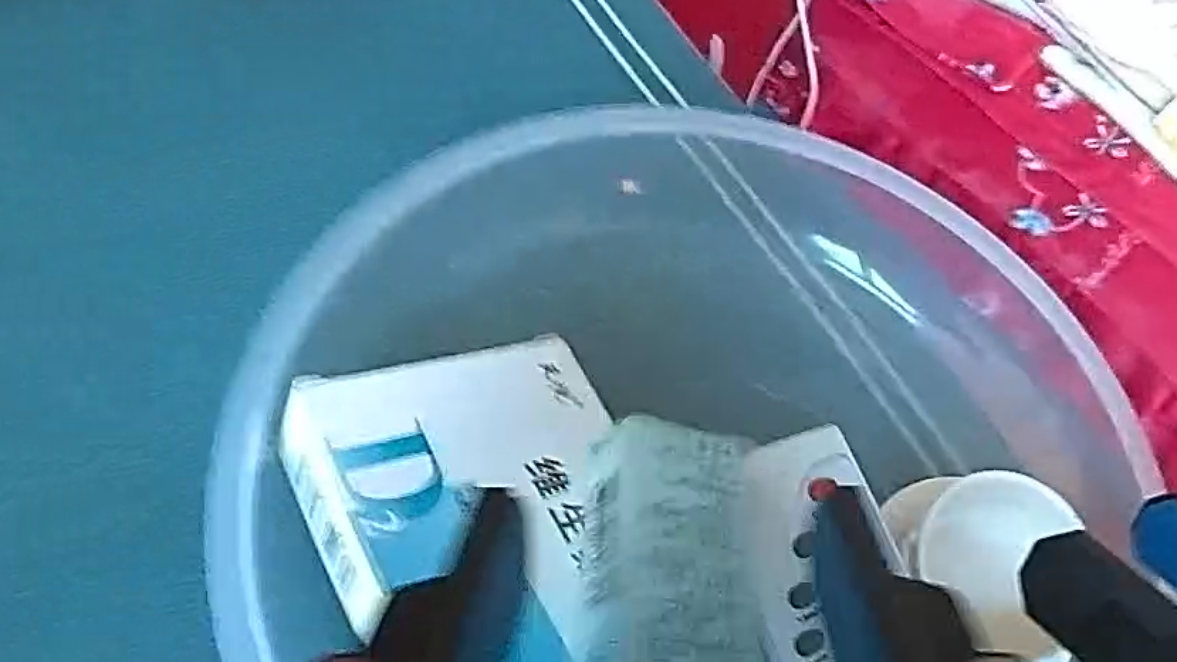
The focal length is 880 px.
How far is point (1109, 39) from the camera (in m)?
1.081
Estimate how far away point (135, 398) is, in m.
0.186
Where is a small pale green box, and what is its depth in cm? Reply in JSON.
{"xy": [669, 605], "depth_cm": 13.9}
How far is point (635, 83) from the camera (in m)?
0.320
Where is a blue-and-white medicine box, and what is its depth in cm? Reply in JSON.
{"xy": [422, 462], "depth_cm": 15.4}
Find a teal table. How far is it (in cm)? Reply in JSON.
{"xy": [37, 51], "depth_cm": 24.9}
